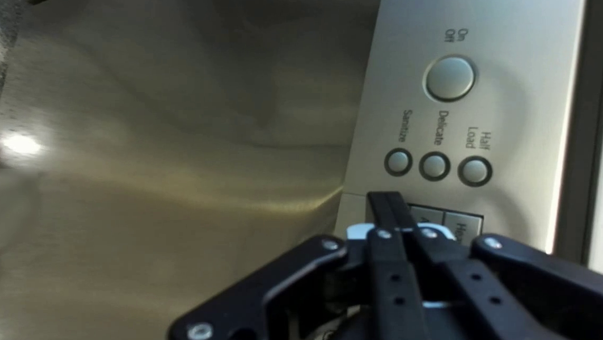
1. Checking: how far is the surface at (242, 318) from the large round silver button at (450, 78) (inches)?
Approx. 5.6 inches
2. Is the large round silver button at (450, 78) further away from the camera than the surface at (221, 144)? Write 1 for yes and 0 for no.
0
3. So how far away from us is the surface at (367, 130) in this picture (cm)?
Approx. 19.2 centimeters
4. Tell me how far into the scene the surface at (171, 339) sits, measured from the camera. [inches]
Approx. 3.3 inches
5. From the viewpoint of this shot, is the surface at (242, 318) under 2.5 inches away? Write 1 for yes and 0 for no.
0
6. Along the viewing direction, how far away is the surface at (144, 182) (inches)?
Approx. 13.6 inches
